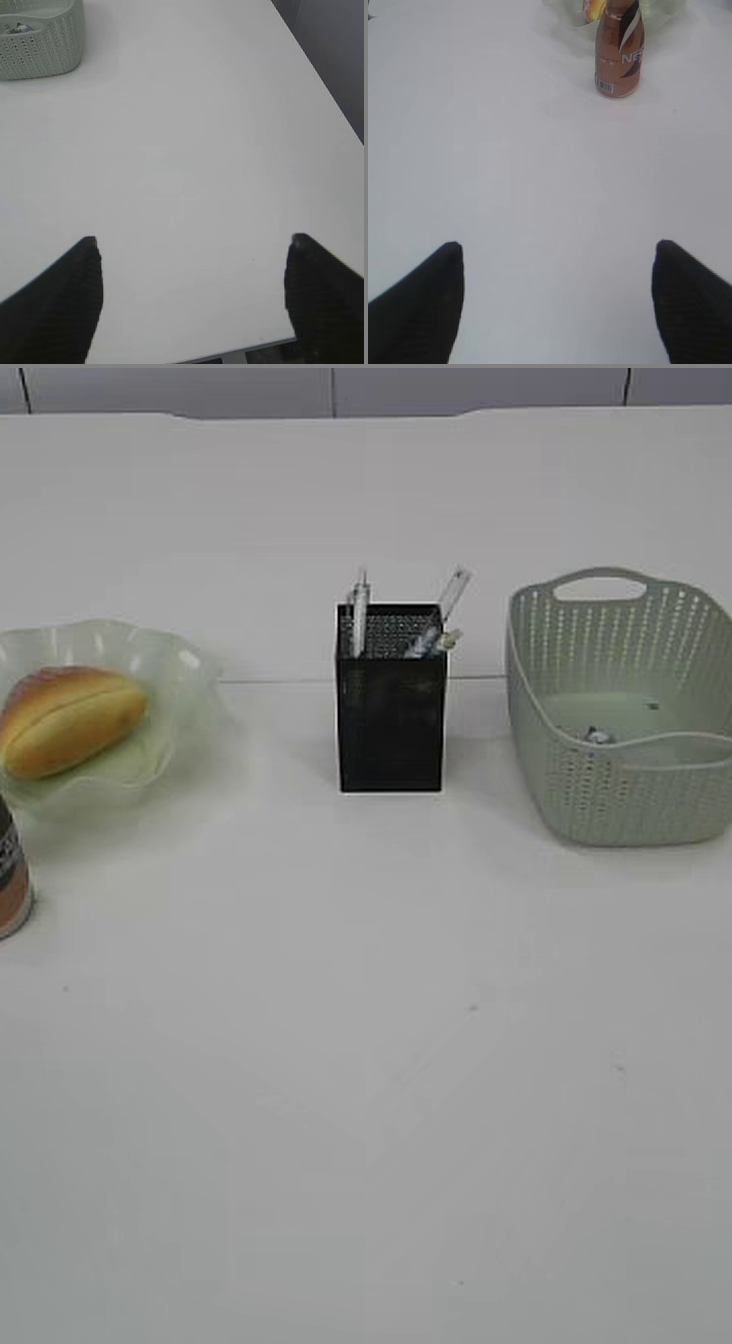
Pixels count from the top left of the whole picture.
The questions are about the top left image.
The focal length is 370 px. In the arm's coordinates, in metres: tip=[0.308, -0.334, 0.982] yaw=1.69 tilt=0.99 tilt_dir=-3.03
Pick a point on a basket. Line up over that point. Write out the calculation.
Basket: pixel (26, 39)
Spot straight below the gripper: (185, 341)
Gap right in the picture: about -0.192 m
Gap up in the picture: about 0.333 m
Picture right, in the arm's axes = (cos(yaw), sin(yaw)) = (cos(1.69), sin(1.69)) = (-0.119, 0.993)
Picture up, in the arm's axes = (-sin(yaw), cos(yaw)) = (-0.993, -0.119)
Move = gap right * picture right + gap up * picture up = -0.192 * (-0.119, 0.993) + 0.333 * (-0.993, -0.119) = (-0.308, -0.230) m
New position = tip + move = (0.308, -0.334) + (-0.308, -0.230) = (0.000, -0.564) m
Distance to move = sqrt((-0.308)^2 + (-0.230)^2) = 0.384 m
Lined up already (within 0.02 m)? 0.384 >= 0.02, so no
